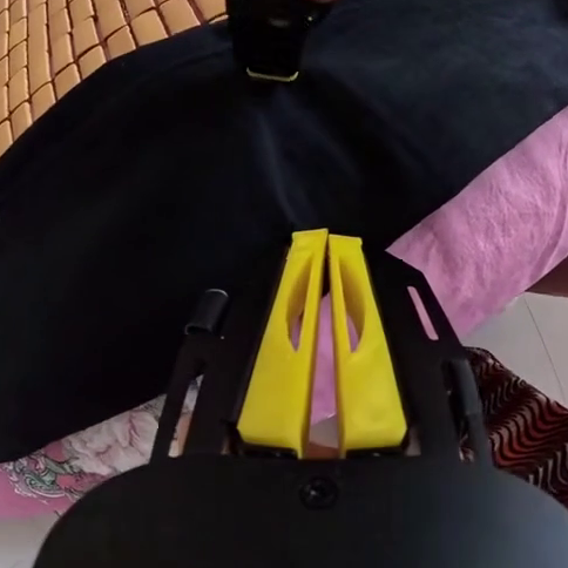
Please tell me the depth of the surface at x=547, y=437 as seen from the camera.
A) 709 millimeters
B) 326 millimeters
B
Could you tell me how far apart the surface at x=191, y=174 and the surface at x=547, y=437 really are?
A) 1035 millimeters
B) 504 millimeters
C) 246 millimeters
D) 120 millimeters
B
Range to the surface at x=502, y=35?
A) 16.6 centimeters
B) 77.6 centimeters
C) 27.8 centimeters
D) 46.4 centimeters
A
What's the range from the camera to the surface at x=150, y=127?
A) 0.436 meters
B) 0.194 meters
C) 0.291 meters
B
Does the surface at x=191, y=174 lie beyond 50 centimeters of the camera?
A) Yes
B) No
B
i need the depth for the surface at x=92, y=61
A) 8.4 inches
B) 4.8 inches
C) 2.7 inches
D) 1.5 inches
A
